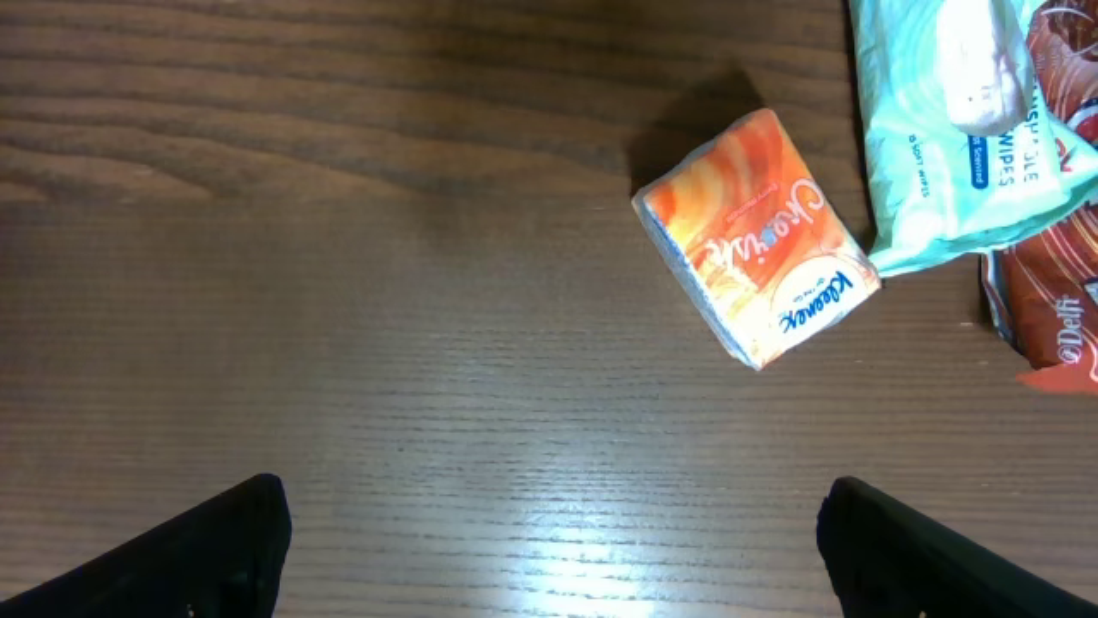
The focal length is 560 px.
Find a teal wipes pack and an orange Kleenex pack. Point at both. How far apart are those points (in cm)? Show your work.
Teal wipes pack: pixel (970, 191), depth ≈ 17.9 cm
Orange Kleenex pack: pixel (776, 273), depth ≈ 18.1 cm
Difference across the image ≈ 6.8 cm
Depth difference = 18.1 - 17.9 = 0.2 cm
Straight-line distance = sqrt(difference across the image^2 + depth difference^2) = sqrt(6.8^2 + 0.2^2) = 6.8 cm
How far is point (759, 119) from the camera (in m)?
0.18
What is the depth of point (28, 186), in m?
0.20
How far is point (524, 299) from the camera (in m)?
0.21
